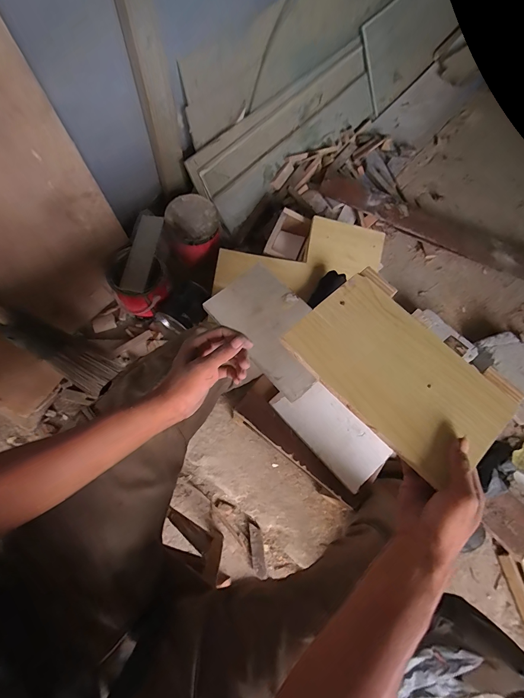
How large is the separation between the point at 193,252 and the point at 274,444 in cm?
60.0

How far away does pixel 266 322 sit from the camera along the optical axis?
2.034 ft

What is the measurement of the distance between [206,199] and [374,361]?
0.795 m

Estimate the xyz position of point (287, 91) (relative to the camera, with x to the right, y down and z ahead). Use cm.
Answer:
(8.2, -84.2, 107.8)

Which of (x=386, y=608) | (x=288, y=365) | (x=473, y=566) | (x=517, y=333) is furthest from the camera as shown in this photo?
(x=517, y=333)

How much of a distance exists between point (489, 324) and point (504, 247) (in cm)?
29.4

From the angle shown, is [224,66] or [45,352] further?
[224,66]

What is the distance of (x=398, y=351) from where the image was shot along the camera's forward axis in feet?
1.338

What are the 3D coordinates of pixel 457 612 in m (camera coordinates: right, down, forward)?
(0.420, 0.566, 0.709)

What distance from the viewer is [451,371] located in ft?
1.286

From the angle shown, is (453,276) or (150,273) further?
(453,276)

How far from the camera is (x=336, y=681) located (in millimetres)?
284

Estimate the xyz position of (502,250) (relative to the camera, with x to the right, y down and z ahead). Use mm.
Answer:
(835, -341, 1146)

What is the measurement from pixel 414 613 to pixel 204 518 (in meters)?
0.670

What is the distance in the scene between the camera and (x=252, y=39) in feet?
2.999

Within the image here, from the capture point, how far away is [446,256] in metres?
1.152

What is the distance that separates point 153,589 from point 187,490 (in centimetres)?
48.1

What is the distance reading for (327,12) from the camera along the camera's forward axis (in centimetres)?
102.8

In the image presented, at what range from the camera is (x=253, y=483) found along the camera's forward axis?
34.55 inches

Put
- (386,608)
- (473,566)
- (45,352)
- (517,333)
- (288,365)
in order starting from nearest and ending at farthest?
(386,608) < (288,365) < (45,352) < (473,566) < (517,333)

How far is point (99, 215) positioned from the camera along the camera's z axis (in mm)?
813

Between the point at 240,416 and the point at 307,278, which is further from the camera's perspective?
the point at 307,278

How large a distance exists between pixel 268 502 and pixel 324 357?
60.0cm
